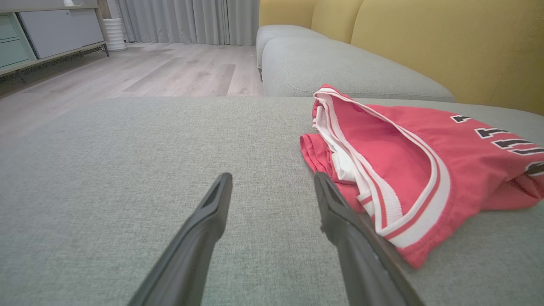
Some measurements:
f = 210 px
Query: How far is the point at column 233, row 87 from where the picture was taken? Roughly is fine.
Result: Approximately 156 centimeters
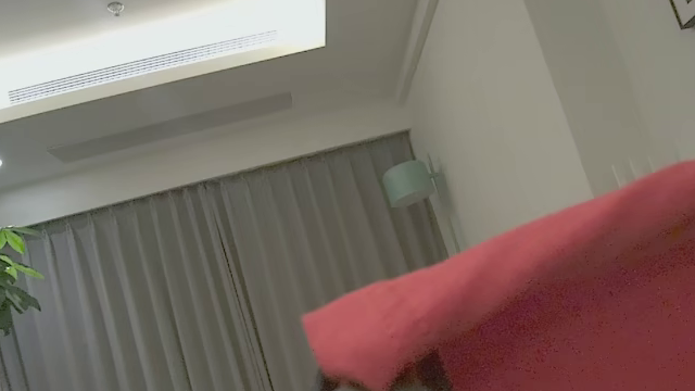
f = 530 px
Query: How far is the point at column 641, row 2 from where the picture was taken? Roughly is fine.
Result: Approximately 173 centimeters
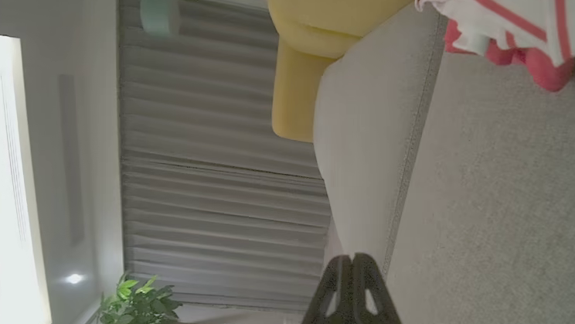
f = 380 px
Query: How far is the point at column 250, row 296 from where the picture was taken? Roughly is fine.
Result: Approximately 405 centimeters
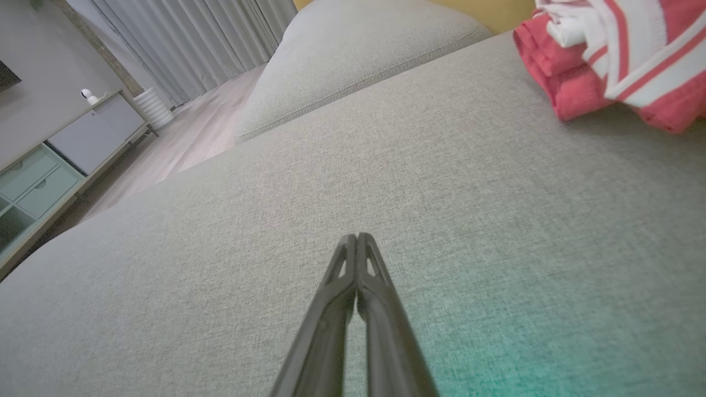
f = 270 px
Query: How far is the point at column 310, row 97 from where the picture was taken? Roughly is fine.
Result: Approximately 51 centimeters
